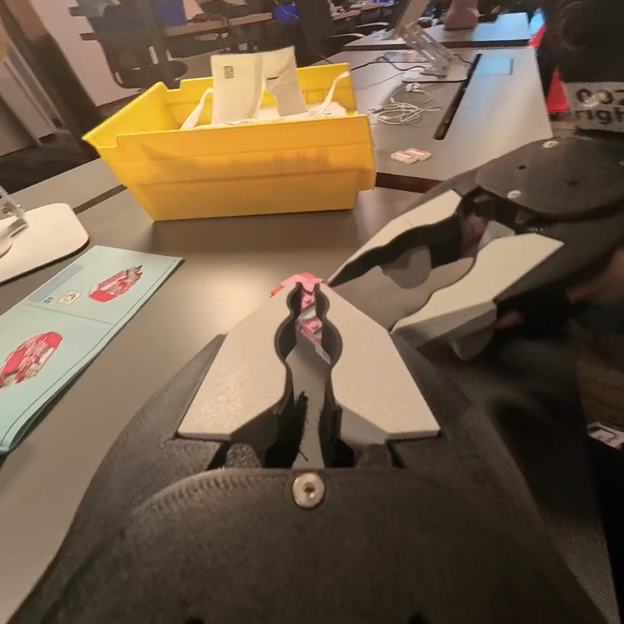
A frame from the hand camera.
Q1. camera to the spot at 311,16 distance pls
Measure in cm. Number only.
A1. 152.5

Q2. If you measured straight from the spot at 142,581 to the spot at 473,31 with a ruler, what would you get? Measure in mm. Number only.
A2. 1966

